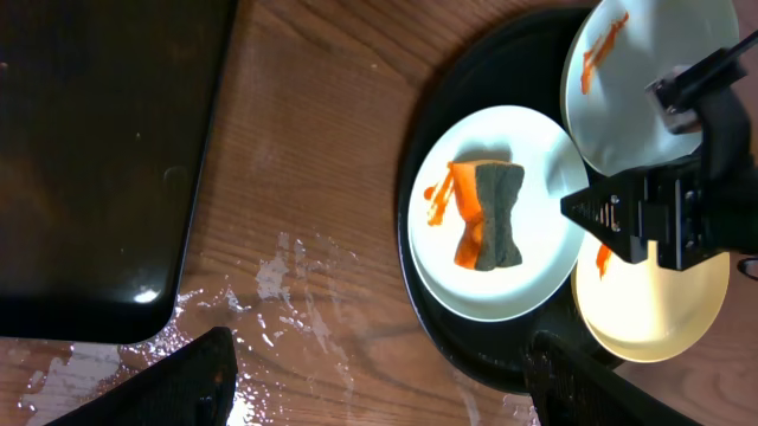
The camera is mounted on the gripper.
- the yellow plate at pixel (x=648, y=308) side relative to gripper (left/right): right
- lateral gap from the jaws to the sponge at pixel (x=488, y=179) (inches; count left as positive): -3.3
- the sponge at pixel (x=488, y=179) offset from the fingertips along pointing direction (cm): 21.3
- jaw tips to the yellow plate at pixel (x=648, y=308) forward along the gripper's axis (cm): 25.3
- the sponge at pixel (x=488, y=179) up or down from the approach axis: down
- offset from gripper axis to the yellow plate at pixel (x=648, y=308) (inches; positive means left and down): -11.2, 7.9
